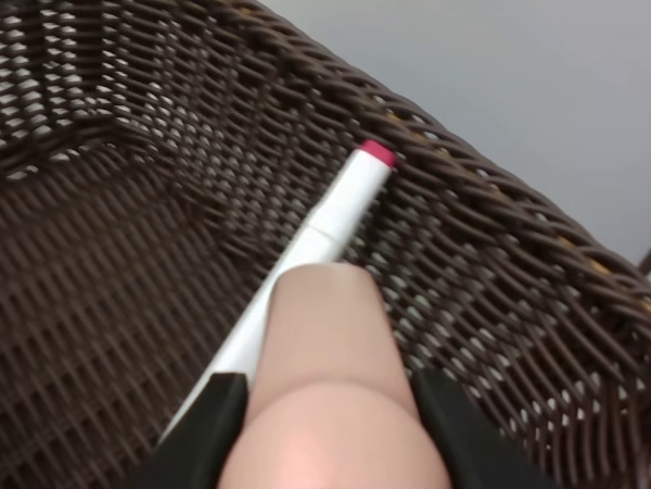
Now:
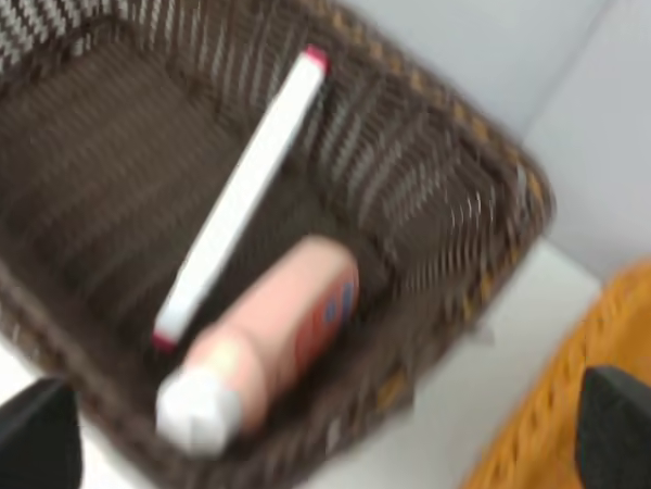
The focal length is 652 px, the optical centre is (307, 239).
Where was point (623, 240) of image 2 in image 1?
out of view
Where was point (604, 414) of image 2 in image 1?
on the gripper
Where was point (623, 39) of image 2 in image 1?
out of view
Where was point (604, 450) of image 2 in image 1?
on the gripper
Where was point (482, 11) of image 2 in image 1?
[581, 189]
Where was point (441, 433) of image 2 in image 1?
out of view
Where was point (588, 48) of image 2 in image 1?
out of view
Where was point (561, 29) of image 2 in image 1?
out of view
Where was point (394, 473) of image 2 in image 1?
out of view
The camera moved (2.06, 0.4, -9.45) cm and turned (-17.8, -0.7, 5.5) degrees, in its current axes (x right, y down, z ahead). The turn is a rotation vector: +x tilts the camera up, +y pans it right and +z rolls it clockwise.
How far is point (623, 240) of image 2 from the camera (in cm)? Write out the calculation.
In image 1: out of view, so can't triangulate
Depth by eye ≈ 38.0 cm
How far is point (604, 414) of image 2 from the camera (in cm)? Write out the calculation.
In image 1: it moves with the camera, so can't triangulate
Depth by eye ≈ 10.8 cm
